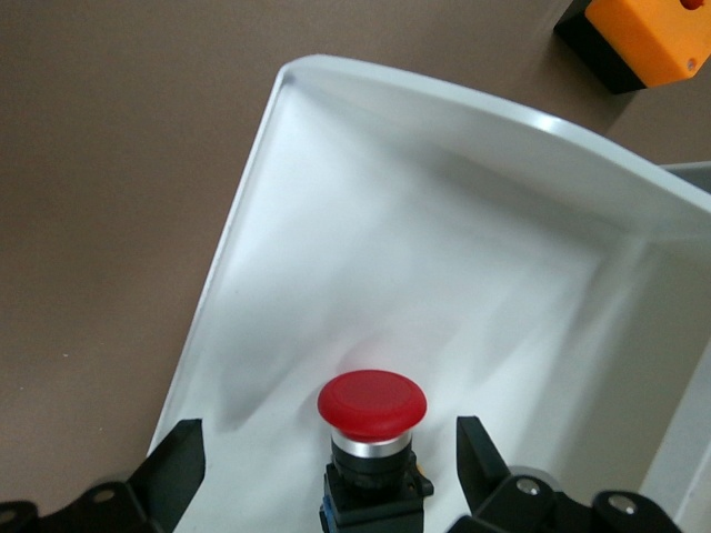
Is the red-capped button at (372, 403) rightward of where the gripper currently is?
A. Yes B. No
A.

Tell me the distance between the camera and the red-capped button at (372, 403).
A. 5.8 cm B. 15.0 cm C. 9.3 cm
B.

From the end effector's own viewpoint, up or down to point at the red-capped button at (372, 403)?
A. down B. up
B.

